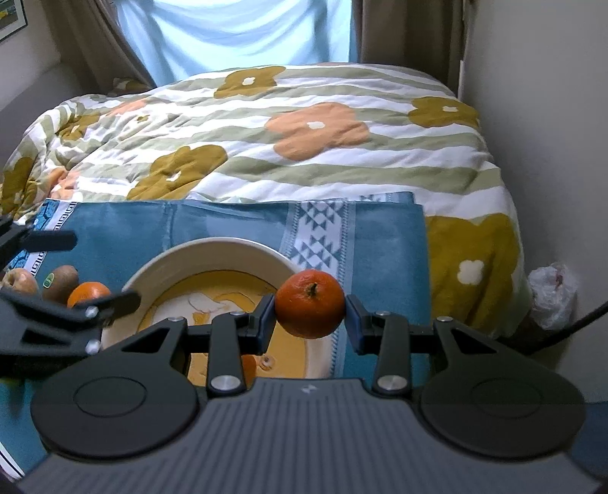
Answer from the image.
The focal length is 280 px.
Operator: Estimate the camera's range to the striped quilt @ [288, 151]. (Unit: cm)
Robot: 71.4 cm
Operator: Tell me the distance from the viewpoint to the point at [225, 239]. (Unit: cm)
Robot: 25.5 cm
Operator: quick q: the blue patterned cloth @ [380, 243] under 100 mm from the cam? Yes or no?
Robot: No
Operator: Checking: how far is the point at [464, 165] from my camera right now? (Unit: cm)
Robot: 57.8 cm
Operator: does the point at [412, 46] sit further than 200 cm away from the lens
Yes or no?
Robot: No
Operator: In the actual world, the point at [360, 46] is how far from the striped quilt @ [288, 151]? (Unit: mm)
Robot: 865 mm
